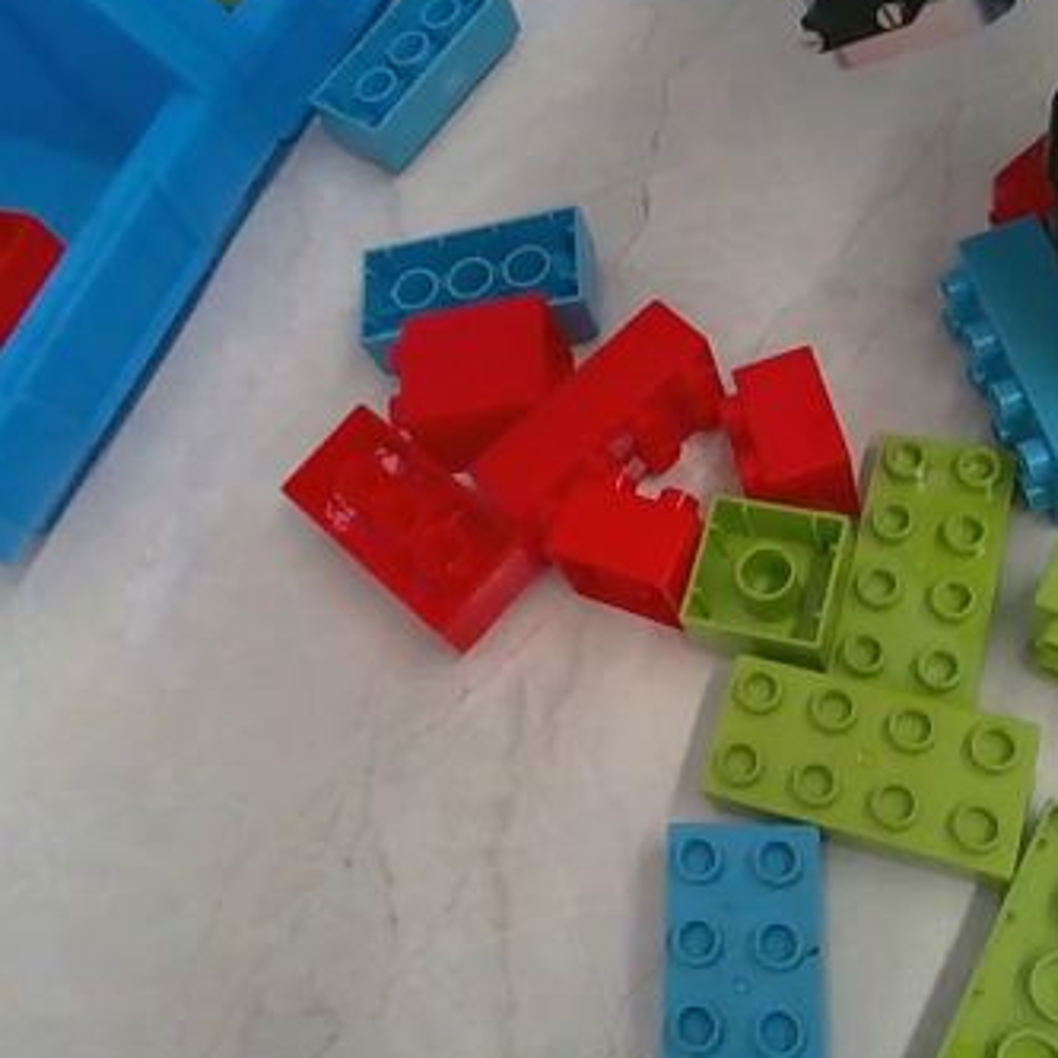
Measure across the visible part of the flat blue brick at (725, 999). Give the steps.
Actual size ≈ 3.2 cm
Edges: (665, 999), (827, 999)
Apparent size = 827 - 665 = 162 px
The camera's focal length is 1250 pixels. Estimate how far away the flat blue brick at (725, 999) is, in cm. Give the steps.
Distance from the camera = focal length × actual size / apparent size = 1250 × 3.2 / 162 = 24.7 cm
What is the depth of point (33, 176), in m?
0.445
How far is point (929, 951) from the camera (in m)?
0.254
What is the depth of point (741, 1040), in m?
0.241
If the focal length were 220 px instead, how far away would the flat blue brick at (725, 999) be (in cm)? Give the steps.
Distance from the camera = focal length × actual size / apparent size = 220 × 3.2 / 162 = 4.3 cm
